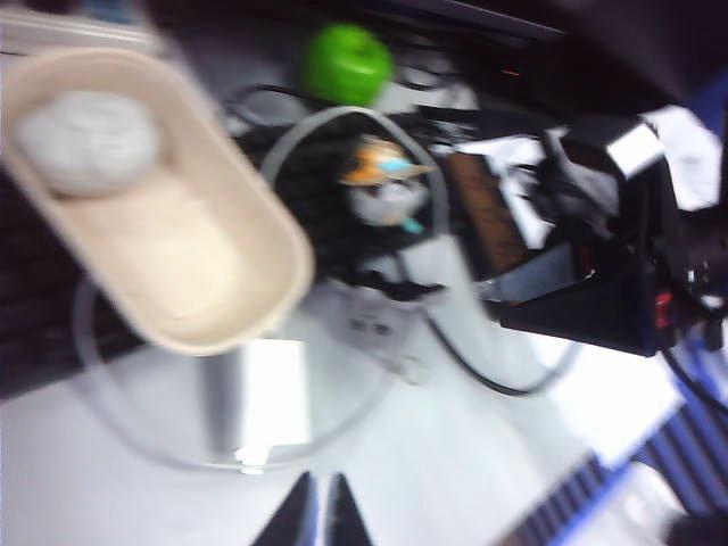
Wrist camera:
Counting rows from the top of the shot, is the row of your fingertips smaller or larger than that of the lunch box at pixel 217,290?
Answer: larger
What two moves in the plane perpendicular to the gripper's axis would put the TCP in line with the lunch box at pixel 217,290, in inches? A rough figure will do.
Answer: 4 left and 4 down
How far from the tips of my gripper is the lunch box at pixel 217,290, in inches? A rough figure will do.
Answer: 10
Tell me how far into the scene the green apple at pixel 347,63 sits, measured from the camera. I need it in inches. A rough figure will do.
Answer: 19
